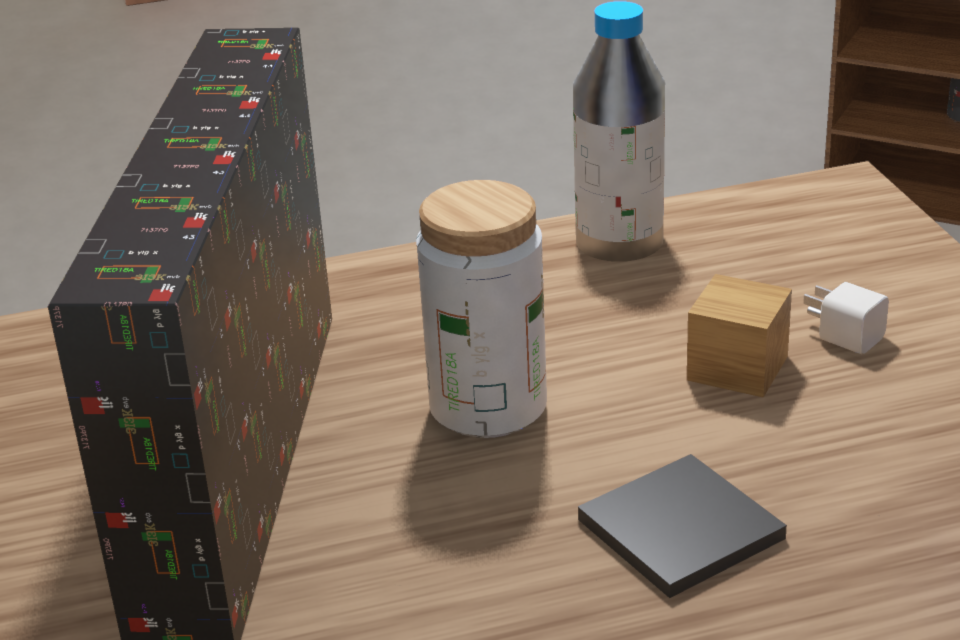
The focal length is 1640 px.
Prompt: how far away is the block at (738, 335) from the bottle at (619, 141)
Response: 172 mm or so.

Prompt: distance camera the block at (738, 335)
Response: Somewhere near 927 mm.

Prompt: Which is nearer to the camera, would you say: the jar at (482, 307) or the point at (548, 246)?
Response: That would be the jar at (482, 307).

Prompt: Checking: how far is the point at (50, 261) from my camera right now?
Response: Approximately 2925 mm.

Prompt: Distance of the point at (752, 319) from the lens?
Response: It's about 925 mm away.

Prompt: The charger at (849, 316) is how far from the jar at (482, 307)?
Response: About 235 mm.

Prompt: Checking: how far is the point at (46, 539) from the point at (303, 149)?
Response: Around 261 mm, point to point.

